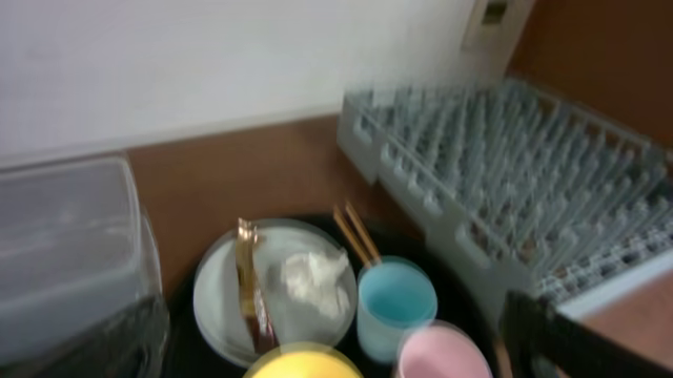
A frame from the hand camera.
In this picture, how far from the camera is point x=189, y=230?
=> 48.1 cm.
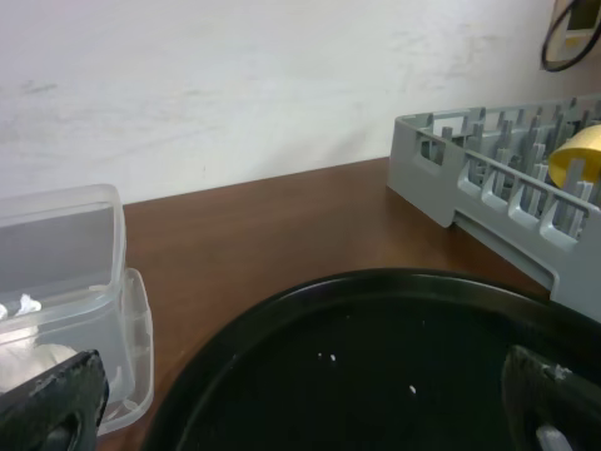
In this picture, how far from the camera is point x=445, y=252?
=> 46.3 cm.
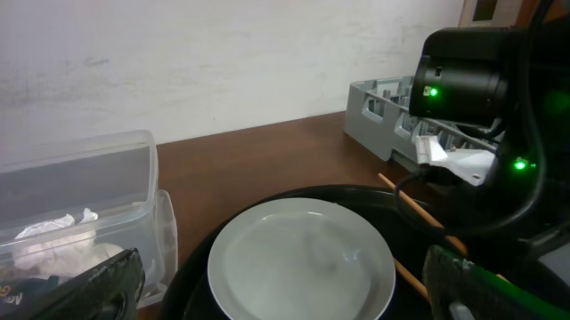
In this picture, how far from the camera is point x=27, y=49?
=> 45.4 cm.
